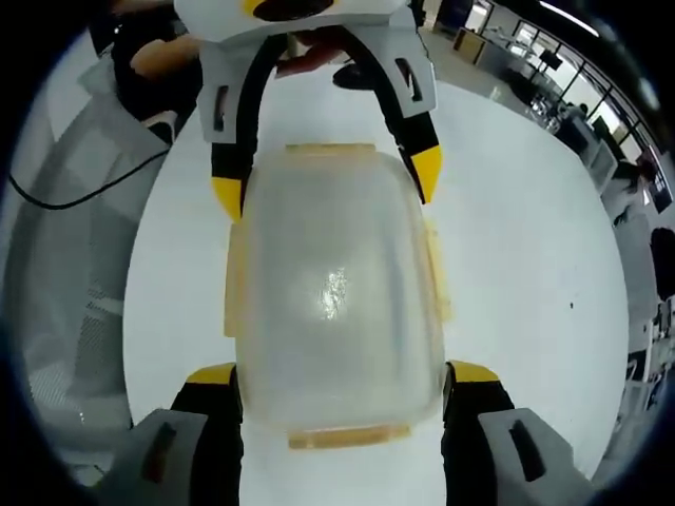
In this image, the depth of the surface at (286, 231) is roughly 141 mm.
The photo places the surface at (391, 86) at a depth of 83 mm.
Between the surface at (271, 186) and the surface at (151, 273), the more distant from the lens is the surface at (151, 273).
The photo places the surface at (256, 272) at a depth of 130 mm.
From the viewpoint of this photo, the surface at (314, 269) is 138 mm away.
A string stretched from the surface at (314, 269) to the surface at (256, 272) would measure 36 mm.
